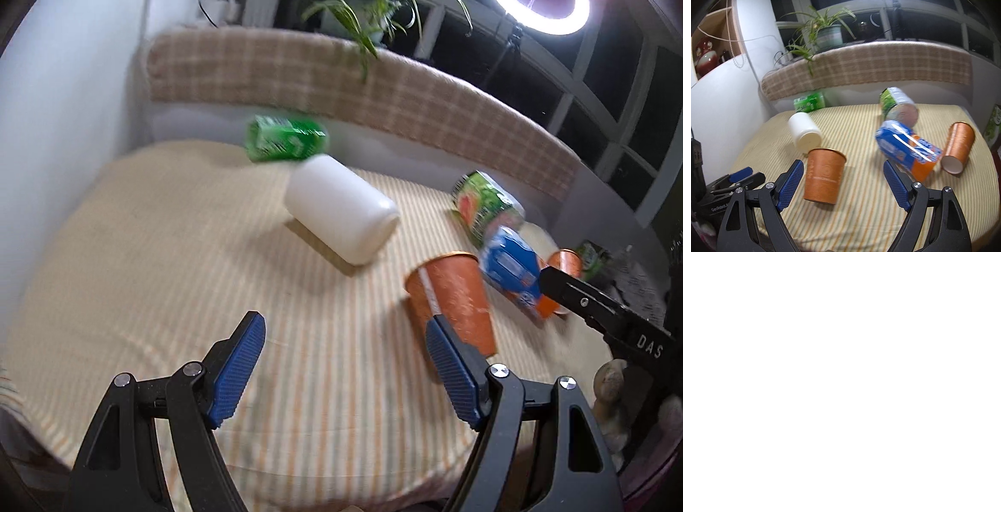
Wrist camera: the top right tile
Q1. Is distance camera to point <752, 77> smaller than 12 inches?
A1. no

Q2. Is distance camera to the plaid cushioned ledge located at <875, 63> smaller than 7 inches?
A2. no

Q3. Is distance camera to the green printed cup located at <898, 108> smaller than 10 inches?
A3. yes

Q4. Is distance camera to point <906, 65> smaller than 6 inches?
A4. no

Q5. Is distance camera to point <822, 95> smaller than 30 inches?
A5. yes

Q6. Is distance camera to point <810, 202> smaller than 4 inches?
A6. no

